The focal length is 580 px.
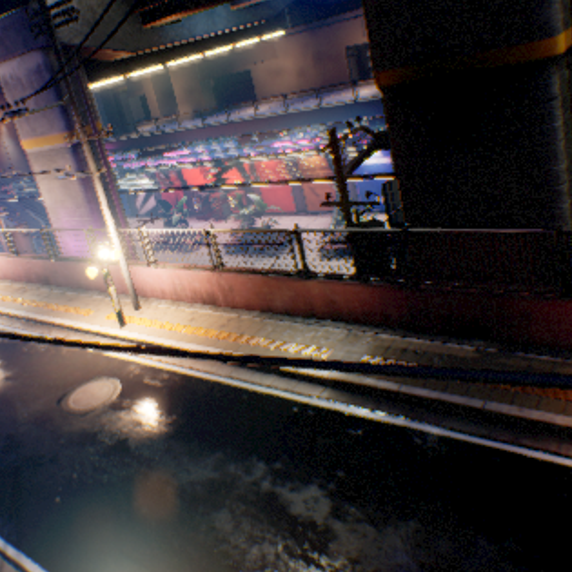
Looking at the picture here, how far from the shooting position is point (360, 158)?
2421cm

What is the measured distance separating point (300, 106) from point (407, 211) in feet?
122

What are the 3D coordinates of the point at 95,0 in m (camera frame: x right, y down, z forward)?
(-6.36, -9.60, 17.81)

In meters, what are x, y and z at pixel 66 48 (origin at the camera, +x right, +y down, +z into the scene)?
(-7.17, -7.82, 17.37)

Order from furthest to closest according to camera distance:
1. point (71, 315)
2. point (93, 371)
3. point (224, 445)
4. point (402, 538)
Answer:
point (71, 315) > point (93, 371) > point (224, 445) > point (402, 538)

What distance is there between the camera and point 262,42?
196 ft

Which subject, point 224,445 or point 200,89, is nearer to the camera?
point 224,445

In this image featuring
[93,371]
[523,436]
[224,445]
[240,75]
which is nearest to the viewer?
[523,436]

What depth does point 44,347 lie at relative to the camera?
51.7 ft

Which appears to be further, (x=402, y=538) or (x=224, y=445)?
(x=224, y=445)

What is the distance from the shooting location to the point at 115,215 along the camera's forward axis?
2009cm

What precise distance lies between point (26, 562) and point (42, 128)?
14.5 meters

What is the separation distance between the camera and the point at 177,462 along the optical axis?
10.5 metres

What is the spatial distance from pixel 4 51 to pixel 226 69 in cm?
4905

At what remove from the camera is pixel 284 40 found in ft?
192

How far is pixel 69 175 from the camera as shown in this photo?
15.2 metres

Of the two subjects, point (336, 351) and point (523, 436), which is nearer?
point (523, 436)

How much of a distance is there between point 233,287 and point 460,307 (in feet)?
18.0

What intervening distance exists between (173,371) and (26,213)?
4184cm

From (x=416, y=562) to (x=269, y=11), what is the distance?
79.1ft

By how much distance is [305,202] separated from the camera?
40823 millimetres

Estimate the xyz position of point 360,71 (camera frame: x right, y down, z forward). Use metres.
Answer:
(7.10, -21.63, 58.47)

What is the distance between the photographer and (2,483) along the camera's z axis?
10657 millimetres
